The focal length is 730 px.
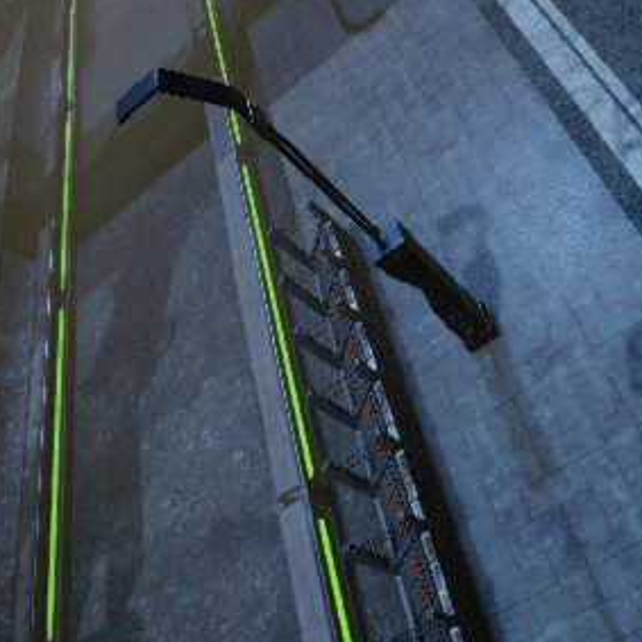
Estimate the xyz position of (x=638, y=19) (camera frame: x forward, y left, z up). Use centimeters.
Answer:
(1133, -514, 483)

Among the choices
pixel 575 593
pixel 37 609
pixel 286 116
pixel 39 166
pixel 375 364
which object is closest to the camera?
pixel 575 593

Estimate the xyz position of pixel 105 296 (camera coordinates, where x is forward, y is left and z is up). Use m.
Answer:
(20.36, 5.55, 0.59)

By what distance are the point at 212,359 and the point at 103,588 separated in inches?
198

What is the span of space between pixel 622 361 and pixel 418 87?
759 centimetres

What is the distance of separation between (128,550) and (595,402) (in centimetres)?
1015

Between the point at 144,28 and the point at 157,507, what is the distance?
19386 mm

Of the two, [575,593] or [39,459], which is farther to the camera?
[39,459]

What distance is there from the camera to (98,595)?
14.8m

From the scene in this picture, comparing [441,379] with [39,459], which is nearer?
[441,379]

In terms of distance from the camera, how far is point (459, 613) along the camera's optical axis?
8.00 m

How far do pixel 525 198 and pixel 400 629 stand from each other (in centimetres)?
667

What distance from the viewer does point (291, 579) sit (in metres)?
11.0

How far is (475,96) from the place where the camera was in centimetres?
1297

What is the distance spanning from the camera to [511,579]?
8.39 meters

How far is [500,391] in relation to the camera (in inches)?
384

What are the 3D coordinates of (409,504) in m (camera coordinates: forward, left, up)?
(8.67, -1.11, -2.26)

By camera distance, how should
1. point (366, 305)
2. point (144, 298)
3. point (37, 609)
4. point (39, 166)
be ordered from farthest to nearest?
1. point (39, 166)
2. point (144, 298)
3. point (37, 609)
4. point (366, 305)

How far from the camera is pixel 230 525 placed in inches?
529

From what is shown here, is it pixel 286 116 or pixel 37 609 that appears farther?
pixel 286 116

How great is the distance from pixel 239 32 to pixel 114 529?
14453 millimetres

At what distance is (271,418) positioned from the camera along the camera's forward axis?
13.0m

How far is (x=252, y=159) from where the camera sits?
61.2ft
